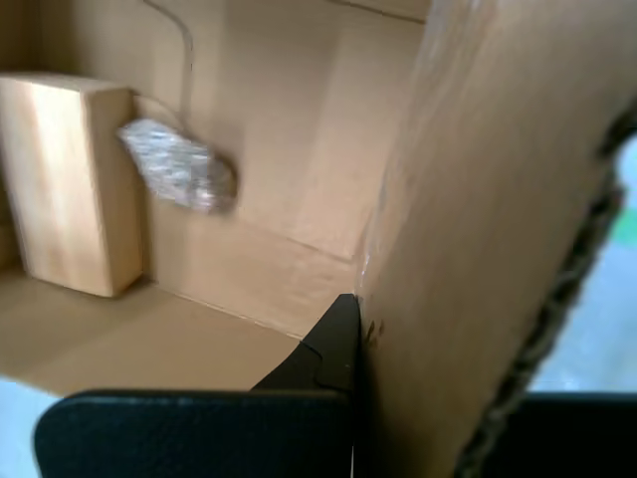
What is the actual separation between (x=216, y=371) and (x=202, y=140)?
131mm

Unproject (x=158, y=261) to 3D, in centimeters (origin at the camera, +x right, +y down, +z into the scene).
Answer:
(-11.0, 1.4, 25.6)

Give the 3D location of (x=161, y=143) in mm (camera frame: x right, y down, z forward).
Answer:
(-90, -54, 212)

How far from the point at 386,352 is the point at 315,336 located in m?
0.015

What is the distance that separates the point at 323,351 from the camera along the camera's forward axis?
0.071 m

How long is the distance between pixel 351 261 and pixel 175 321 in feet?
0.384

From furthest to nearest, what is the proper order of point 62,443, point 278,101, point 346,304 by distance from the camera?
1. point 278,101
2. point 346,304
3. point 62,443

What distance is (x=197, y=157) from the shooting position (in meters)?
0.211

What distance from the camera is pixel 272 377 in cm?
6.1

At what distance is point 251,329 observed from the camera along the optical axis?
0.832 feet

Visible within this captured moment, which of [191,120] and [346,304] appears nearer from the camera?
[346,304]

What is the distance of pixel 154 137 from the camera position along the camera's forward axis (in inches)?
8.34

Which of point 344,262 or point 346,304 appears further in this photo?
point 344,262

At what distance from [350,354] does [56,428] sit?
0.046m

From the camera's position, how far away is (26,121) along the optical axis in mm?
191

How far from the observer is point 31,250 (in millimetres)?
225

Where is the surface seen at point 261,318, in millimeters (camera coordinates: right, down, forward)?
(-42, 51, 257)

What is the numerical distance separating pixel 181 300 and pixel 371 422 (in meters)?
0.219

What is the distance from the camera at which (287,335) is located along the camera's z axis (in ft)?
0.835

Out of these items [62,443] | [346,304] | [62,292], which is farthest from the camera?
[62,292]

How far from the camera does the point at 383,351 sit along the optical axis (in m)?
0.073

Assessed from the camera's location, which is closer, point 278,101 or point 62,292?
point 278,101
